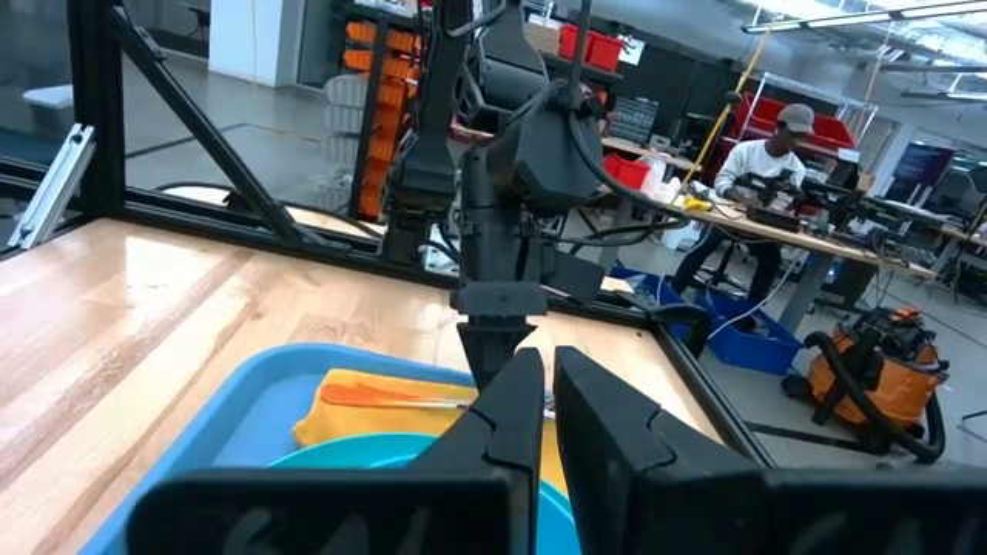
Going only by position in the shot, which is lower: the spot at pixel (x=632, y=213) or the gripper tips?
the gripper tips
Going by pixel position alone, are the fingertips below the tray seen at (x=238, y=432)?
no
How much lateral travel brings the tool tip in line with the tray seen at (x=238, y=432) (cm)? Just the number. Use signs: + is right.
-19.9
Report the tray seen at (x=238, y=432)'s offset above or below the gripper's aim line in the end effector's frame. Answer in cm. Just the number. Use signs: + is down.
17.4
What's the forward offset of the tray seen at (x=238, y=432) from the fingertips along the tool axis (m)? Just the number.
0.202
